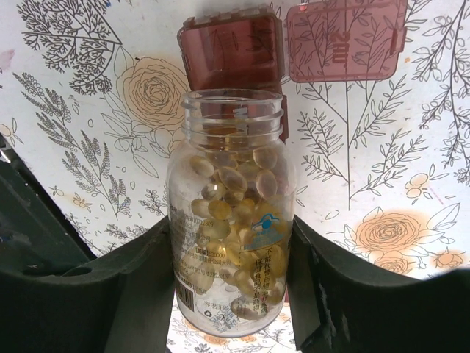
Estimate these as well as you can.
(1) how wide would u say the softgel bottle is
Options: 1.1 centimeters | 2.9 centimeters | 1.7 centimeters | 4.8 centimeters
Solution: 4.8 centimeters
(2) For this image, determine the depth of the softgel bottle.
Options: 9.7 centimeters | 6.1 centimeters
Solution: 9.7 centimeters
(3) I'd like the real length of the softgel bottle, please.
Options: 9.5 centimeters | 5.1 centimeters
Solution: 9.5 centimeters
